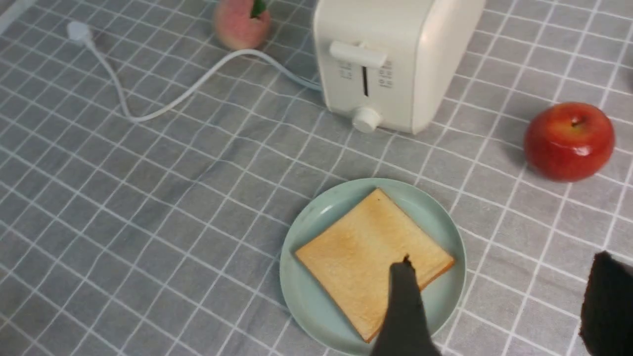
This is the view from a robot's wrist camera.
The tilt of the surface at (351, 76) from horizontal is 88 deg.
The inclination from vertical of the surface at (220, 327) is 90 deg.
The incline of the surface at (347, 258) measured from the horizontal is 7 deg.
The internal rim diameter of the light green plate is 7 inches.
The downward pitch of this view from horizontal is 58 deg.
